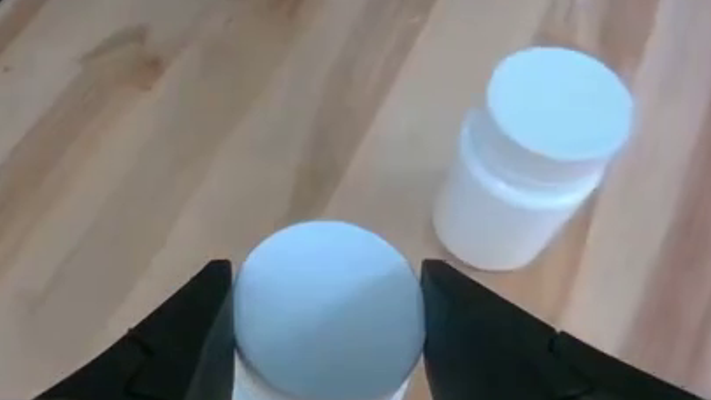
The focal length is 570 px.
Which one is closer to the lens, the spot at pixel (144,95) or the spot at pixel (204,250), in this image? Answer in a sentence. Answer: Between the spot at pixel (144,95) and the spot at pixel (204,250), the one that comes first in depth is the spot at pixel (204,250).
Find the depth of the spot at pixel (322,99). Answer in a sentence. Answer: The camera's distance to the spot at pixel (322,99) comes out to 23.2 centimetres.
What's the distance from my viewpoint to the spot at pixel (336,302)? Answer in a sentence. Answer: The camera is separated from the spot at pixel (336,302) by 10.0 centimetres.
